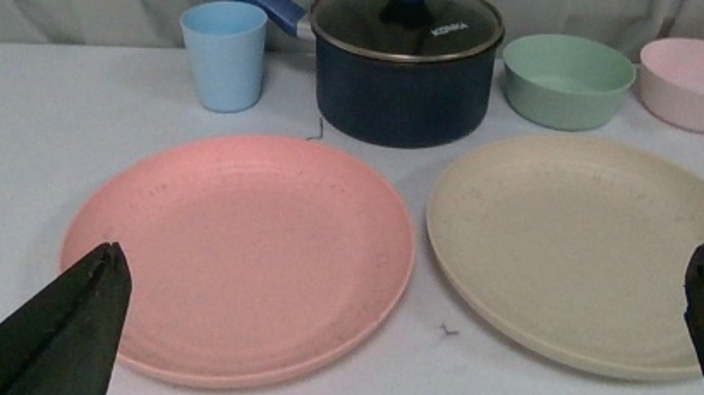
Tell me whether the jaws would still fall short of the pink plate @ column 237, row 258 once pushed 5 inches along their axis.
yes

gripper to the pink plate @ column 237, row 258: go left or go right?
left

